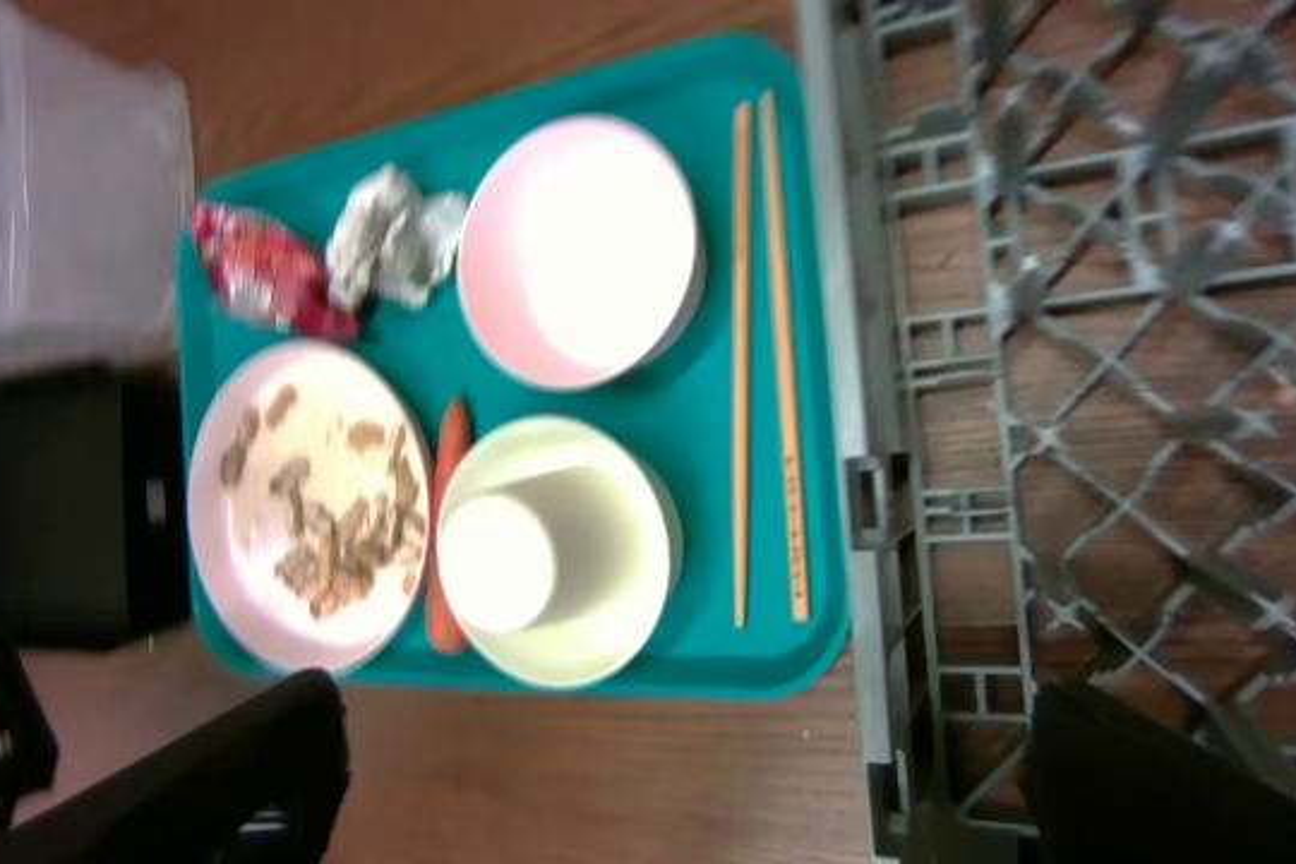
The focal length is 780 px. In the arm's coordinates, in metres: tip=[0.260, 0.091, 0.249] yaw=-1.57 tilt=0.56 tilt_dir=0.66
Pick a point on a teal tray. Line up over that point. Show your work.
Teal tray: pixel (673, 87)
Going straight down, the gripper lands at: (873, 542)
Error right in the image: about -0.109 m
Error up in the image: about 0.202 m
Image right, in the arm's axes = (cos(yaw), sin(yaw)) = (cos(-1.57), sin(-1.57)) = (0.001, -1.000)
Image up, in the arm's axes = (-sin(yaw), cos(yaw)) = (1.000, 0.001)
Move = error right * image right + error up * image up = -0.109 * (0.001, -1.000) + 0.202 * (1.000, 0.001) = (0.202, 0.109) m
Target = tip + move = (0.260, 0.091) + (0.202, 0.109) = (0.462, 0.200) m
Length of the move = sqrt(0.202^2 + 0.109^2) = 0.230 m
Already lined up (within 0.02 m)? 0.230 >= 0.02, so no
